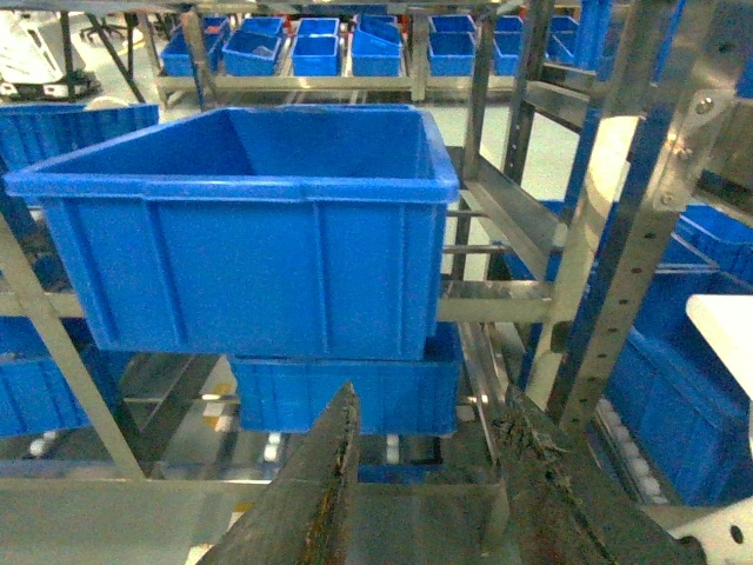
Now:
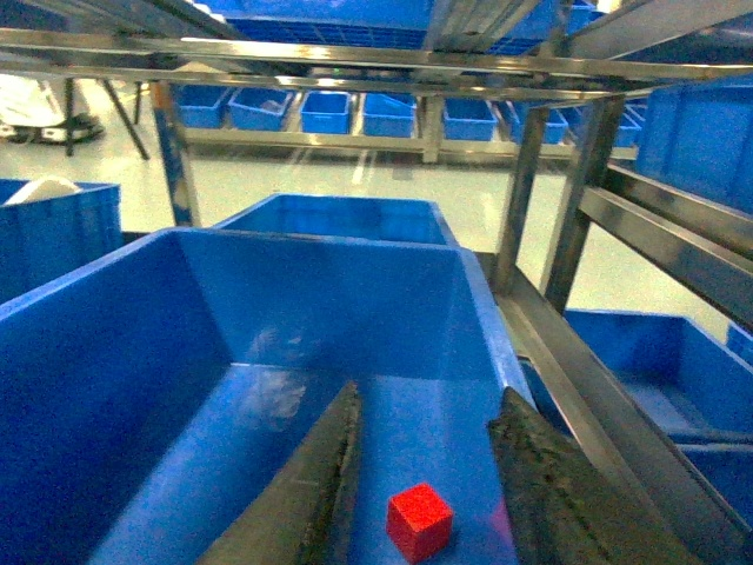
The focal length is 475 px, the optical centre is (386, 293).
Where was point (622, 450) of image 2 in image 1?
[541, 241]
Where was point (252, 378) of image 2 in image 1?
hidden
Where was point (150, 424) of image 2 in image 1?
hidden
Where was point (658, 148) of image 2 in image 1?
[593, 47]
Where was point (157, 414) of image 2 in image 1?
hidden
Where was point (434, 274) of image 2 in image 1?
[408, 131]
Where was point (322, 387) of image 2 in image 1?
hidden
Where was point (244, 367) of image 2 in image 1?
hidden
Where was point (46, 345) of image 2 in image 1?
[163, 158]
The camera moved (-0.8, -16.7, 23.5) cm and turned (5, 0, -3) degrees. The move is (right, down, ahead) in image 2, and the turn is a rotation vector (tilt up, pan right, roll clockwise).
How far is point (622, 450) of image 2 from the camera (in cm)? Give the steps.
In image 1: (541, 241)
Lens distortion: small
Corrected for the turn = (541, 241) rotated by (-5, 0, 3) degrees = (542, 291)
Parallax in y = 291 - 450 = -159 px
Pixels from centre = 291 - 293 = -2 px
Depth = (focal length * move down - pixels from centre * move ahead) / parallax = (475 * (-16.7) - (-2) * 23.5) / (-159) = (-7932.5 - (-47)) / (-159) = -7885.5 / (-159) = 49.6 cm
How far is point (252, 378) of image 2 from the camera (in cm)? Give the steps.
In image 1: hidden, so can't triangulate
Depth ~ 56.8 cm
